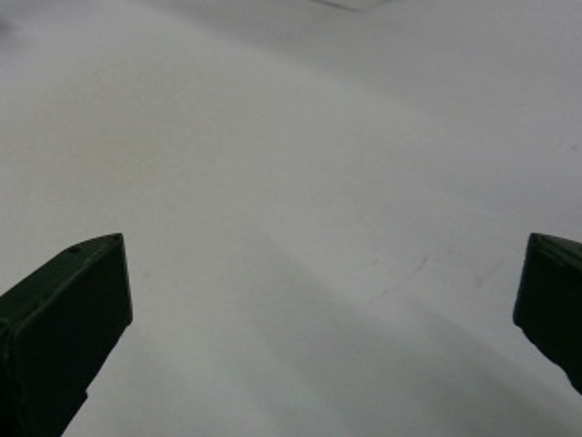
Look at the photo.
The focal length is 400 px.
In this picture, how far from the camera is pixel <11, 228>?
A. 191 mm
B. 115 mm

A. 191 mm

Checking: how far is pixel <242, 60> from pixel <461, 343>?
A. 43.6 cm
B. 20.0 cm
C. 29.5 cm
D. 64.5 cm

B. 20.0 cm

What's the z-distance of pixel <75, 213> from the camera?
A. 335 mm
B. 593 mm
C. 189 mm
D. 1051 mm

C. 189 mm

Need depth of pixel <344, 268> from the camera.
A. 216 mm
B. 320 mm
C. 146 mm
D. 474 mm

C. 146 mm

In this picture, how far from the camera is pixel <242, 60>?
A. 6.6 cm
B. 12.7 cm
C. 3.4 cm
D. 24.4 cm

D. 24.4 cm

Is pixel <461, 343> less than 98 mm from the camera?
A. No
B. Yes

A. No

